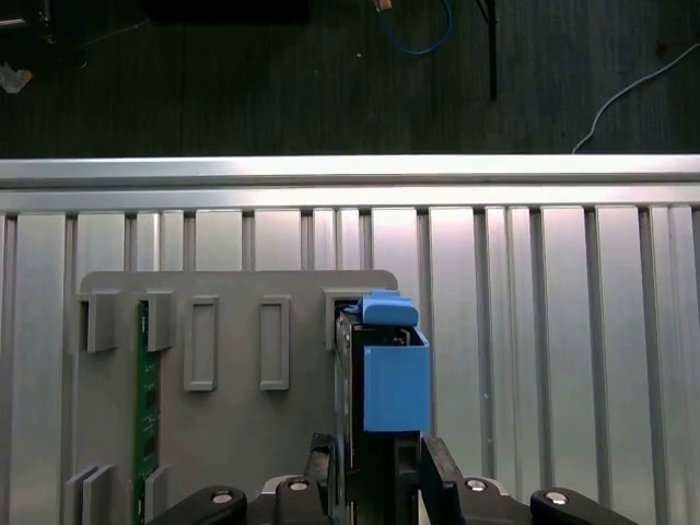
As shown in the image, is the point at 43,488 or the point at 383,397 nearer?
the point at 383,397

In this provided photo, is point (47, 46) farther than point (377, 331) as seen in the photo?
Yes

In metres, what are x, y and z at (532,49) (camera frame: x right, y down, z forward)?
(0.503, -0.604, 1.185)

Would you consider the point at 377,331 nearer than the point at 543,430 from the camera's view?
Yes

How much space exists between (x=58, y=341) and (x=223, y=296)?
114 mm

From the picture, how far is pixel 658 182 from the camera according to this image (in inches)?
12.21

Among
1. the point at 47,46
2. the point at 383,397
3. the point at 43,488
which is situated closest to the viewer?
the point at 383,397

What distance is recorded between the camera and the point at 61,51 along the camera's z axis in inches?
42.94

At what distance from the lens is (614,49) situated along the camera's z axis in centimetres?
120.1

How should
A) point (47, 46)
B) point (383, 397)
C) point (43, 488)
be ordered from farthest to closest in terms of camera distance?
1. point (47, 46)
2. point (43, 488)
3. point (383, 397)

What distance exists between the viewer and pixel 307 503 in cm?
9.9

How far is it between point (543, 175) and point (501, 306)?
0.319 ft

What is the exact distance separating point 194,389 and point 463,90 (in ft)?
3.690

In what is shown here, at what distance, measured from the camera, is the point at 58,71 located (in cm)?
110.9

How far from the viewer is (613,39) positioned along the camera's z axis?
120.3 centimetres

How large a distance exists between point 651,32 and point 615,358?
134.6 centimetres

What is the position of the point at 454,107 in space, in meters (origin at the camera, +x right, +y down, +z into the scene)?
(0.279, -0.430, 1.158)

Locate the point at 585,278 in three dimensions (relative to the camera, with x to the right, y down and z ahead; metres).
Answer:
(0.164, 0.007, 0.300)

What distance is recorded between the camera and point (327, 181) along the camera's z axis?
0.298 metres

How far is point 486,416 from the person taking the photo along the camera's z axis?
0.966 ft

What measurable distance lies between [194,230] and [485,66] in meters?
1.129

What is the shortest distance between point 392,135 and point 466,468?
0.982 metres

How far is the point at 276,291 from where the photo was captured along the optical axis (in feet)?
0.922
